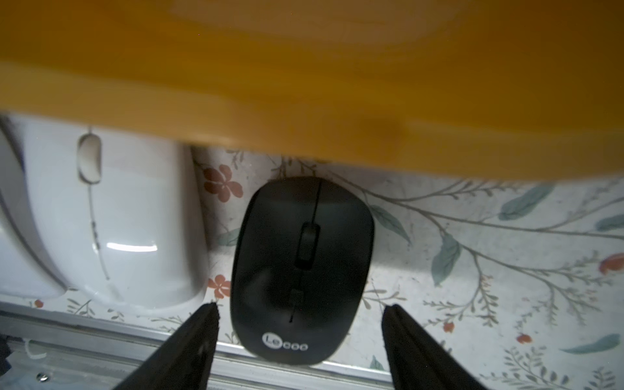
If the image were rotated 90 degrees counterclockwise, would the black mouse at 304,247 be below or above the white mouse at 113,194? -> Above.
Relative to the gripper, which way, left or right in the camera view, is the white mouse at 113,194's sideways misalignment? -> Left.
